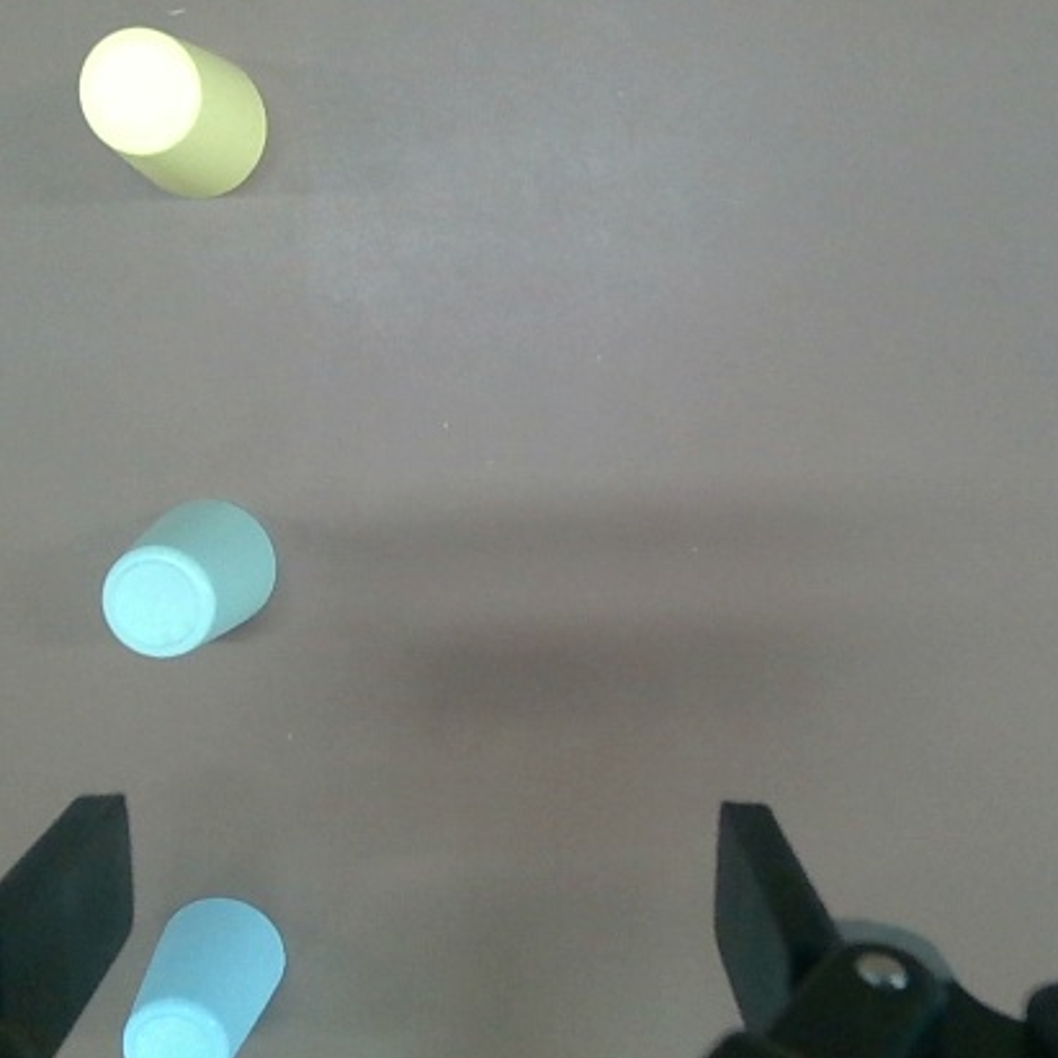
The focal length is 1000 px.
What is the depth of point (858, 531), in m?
0.55
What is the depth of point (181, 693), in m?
0.58
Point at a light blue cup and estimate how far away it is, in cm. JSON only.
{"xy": [199, 572], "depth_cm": 48.2}
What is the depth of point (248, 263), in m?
0.54
